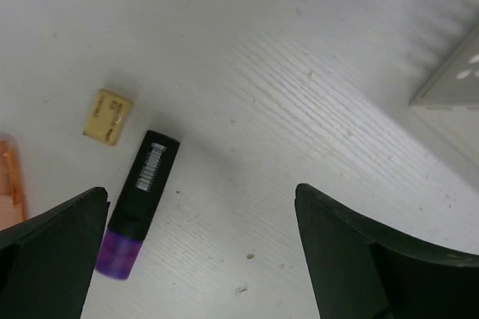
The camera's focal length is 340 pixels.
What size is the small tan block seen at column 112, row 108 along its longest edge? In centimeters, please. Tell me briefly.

3.2 centimeters, roughly.

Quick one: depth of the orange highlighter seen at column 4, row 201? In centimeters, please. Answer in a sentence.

The camera is 22.5 centimeters from the orange highlighter seen at column 4, row 201.

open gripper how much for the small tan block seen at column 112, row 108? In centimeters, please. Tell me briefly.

Something like 2.2 centimeters.

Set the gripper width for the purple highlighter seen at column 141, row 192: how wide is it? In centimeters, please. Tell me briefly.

2.5 centimeters

